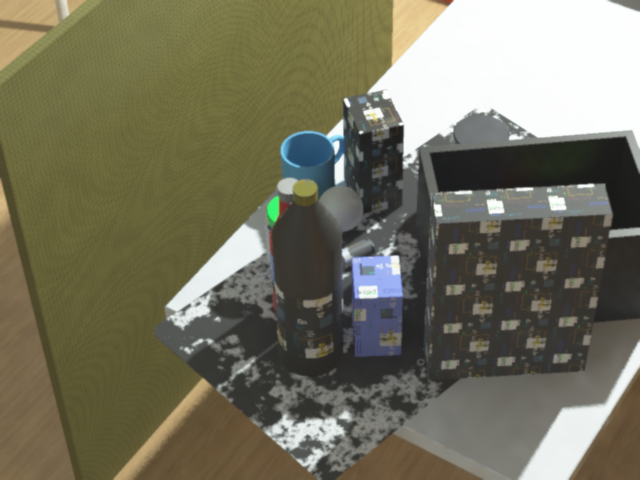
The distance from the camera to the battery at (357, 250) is 2.07 meters.
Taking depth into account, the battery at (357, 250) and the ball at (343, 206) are 0.07 meters apart.
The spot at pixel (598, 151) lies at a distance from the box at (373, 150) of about 0.32 meters.
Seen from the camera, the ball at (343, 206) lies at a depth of 2.09 meters.
